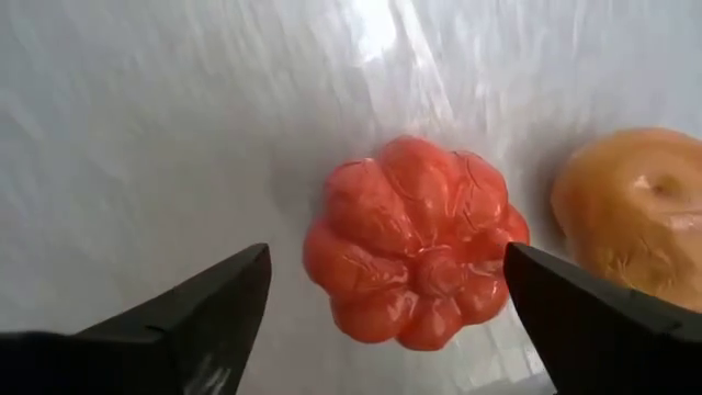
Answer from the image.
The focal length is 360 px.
Question: Put a dot at the midpoint of the red pumpkin at column 411, row 241 and the orange fruit at column 636, row 214: is the orange fruit at column 636, row 214 to the dot's left or right?
Answer: Right.

Question: In the camera view, does sliding the red pumpkin at column 411, row 241 toward the orange fruit at column 636, row 214 mean moving it right or left?
Answer: Right.

